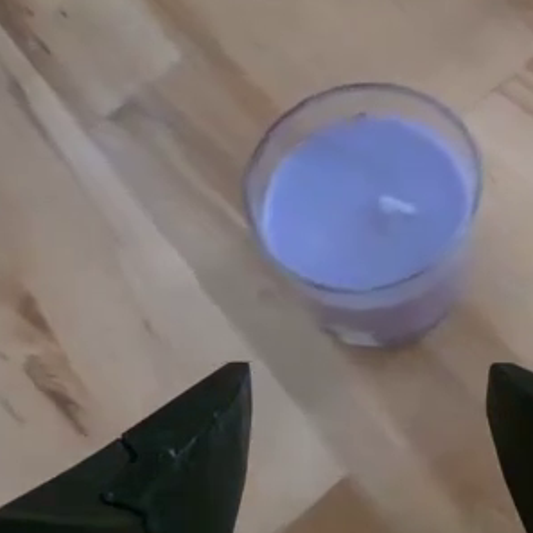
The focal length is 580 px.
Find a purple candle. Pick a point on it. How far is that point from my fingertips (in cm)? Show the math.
Where the fingertips would meet: at (378, 385), depth ≈ 10.9 cm
Purple candle: at (365, 210), depth ≈ 13.0 cm
Forward = object depth − fingertip depth = 13.0 − 10.9 = 2.1 cm
Right of the fingertips ≈ -0.1 cm
Down from the fingertips ≈ -3.6 cm
Distance = √(forward² + right² + down²) = √(2.1² + (-0.1)² + (-3.6)²) = 4.2 cm
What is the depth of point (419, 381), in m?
0.15
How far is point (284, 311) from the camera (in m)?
0.17
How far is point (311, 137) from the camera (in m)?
0.14
